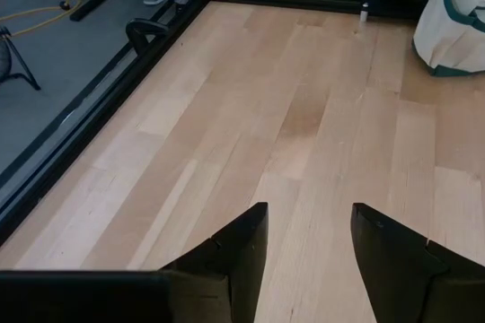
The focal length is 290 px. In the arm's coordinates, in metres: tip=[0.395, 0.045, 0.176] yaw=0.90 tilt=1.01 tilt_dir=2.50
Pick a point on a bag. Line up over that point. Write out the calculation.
Bag: pixel (481, 36)
Going straight down, the gripper lands at: (303, 313)
Error right in the image ≈ 0.232 m
Error up in the image ≈ 0.292 m
Image right, in the arm's axes = (cos(yaw), sin(yaw)) = (cos(0.90), sin(0.90)) = (0.622, 0.783)
Image up, in the arm's axes = (-sin(yaw), cos(yaw)) = (-0.783, 0.622)
Move = error right × image right + error up × image up = 0.232 × (0.622, 0.783) + 0.292 × (-0.783, 0.622) = (-0.084, 0.363) m
Goal = tip + move = (0.395, 0.045) + (-0.084, 0.363) = (0.311, 0.408) m
Length of the move = √((-0.084)² + 0.363²) = 0.373 m
Already lined up (within 0.02 m)? 0.373 ≥ 0.02, so no
